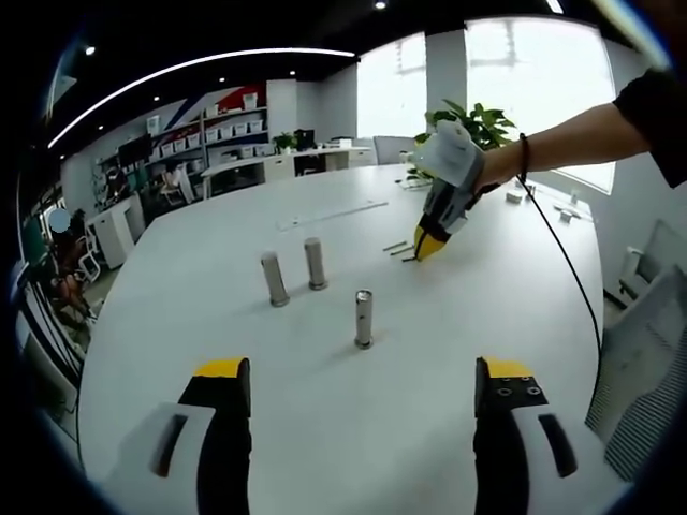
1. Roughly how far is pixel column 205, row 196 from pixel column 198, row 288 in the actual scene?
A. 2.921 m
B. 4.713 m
A. 2.921 m
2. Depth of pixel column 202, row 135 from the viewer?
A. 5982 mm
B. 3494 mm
B. 3494 mm
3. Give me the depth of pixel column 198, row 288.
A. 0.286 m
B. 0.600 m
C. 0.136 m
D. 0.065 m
A. 0.286 m
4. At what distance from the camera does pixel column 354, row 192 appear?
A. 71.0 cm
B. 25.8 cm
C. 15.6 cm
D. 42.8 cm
A. 71.0 cm
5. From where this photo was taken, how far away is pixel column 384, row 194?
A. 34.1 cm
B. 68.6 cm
B. 68.6 cm
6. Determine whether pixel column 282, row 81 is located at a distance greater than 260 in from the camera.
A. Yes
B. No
B. No
